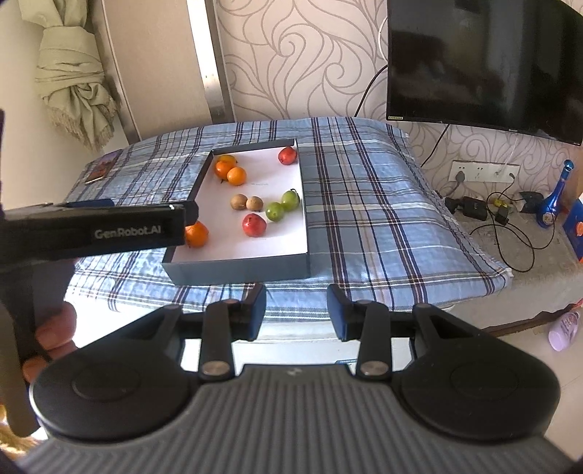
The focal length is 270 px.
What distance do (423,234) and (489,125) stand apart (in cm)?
62.5

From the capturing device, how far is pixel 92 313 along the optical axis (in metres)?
0.302

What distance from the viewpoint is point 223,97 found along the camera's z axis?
0.696 metres

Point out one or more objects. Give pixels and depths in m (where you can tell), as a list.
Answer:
- blue bottle (553, 204)
- purple bottle (564, 326)
- lone orange (197, 235): 0.339 m

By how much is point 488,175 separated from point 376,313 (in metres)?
1.076

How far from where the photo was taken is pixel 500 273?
0.283 metres

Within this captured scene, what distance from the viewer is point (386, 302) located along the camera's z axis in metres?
0.270

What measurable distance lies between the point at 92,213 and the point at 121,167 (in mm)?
654

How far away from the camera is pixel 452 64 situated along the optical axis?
0.542m

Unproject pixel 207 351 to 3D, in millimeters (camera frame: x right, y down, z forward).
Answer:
(-23, 33, 61)

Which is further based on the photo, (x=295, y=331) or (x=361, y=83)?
(x=361, y=83)

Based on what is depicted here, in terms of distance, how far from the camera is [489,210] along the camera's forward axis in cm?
88.8

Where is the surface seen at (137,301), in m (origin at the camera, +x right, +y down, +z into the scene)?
(-0.202, 0.098, 0.292)

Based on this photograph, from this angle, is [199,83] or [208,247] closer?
[208,247]

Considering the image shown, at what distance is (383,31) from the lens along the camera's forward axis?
22.86 inches

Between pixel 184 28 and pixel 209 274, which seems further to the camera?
pixel 184 28

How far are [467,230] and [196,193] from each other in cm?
90.5

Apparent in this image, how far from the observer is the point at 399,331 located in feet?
0.273
